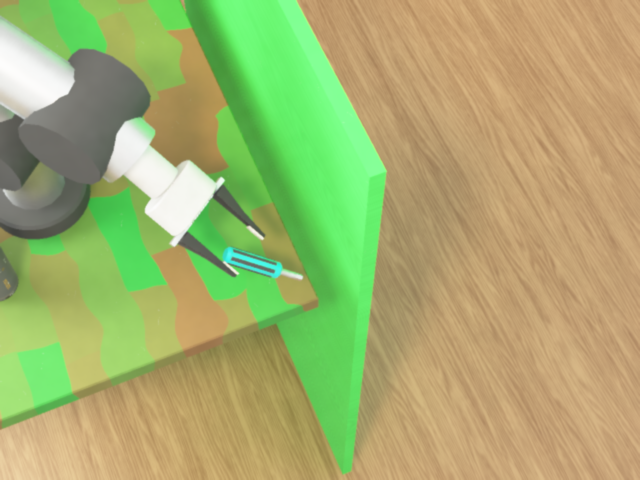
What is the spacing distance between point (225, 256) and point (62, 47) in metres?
0.504

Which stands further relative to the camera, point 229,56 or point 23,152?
point 229,56

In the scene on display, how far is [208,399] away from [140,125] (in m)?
1.182

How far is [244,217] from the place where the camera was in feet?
4.228

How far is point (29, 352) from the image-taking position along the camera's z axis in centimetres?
134.5

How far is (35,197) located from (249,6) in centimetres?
38.3

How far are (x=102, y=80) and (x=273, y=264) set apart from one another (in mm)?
309

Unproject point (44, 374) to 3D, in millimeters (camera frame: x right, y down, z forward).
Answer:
(-351, 171, 1331)

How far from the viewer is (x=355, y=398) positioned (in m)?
1.789

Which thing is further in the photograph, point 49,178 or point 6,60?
point 49,178

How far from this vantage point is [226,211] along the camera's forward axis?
1.443 metres

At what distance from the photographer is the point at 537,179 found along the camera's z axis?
2.549 meters

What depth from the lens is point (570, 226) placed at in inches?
98.01

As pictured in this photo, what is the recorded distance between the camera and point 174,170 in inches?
48.77

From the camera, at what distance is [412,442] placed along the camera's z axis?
7.359ft

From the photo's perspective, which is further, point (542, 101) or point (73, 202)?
point (542, 101)

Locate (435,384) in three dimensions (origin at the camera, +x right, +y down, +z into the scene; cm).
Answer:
(25.5, 31.9, 230.4)
